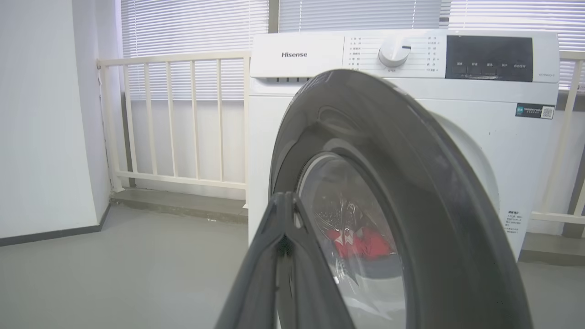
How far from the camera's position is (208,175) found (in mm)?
1183

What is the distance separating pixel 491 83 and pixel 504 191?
0.672 feet

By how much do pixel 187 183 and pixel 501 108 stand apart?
1.254 metres

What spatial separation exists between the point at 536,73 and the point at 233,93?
3.253 feet

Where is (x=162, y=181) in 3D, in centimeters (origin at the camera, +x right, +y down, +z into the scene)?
(-75.8, 12.8, 130.2)

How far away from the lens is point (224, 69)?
1.025 m

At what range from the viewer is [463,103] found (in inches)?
15.94

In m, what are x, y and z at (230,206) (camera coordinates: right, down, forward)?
(-0.331, 0.260, 1.224)

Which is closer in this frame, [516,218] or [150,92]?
[516,218]

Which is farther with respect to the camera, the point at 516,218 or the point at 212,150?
the point at 212,150

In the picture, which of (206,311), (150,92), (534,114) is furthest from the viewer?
(150,92)

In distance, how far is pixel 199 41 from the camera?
1032 millimetres

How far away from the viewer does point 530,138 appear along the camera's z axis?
1.265 feet

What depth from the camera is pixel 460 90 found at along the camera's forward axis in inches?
15.85

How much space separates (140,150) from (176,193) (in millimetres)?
313

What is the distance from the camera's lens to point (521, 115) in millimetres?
384

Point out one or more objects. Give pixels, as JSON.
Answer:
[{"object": "white railing", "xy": [173, 119]}, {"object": "white wall", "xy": [40, 114]}]

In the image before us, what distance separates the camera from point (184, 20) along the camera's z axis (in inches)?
40.33
